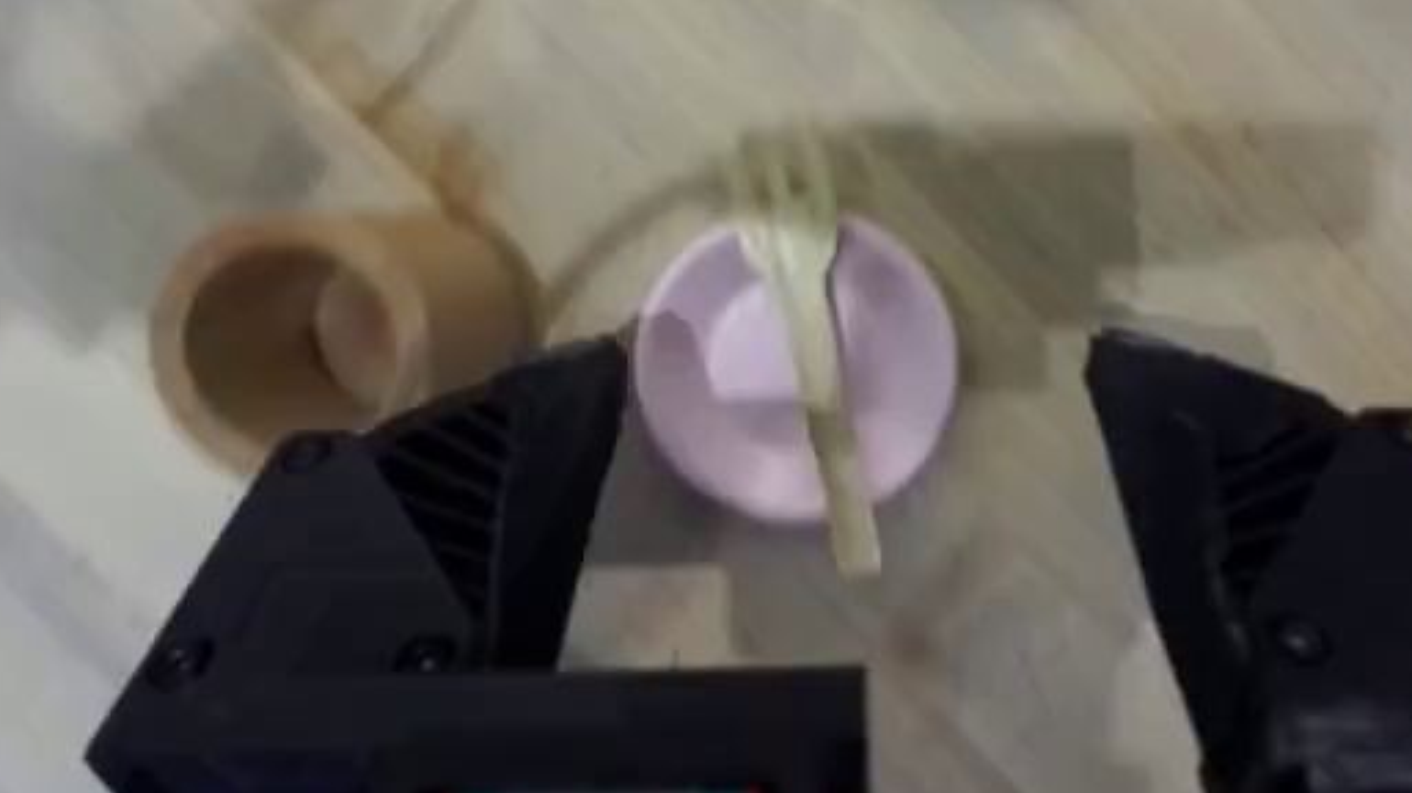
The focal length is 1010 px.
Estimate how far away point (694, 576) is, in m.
0.27
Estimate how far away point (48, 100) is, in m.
0.26
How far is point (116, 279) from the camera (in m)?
0.26
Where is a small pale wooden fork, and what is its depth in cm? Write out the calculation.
Location: (777, 172)
Endpoints: (773, 136), (846, 574)
Size in the image = √((846 - 773)² + (574 - 136)²) = 444 px
Real size ≈ 10.9 cm
Depth = focal length × real size / size in the image = 1010 × 10.9 / 444 = 24.8 cm
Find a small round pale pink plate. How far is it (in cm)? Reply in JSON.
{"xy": [717, 389], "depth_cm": 25.5}
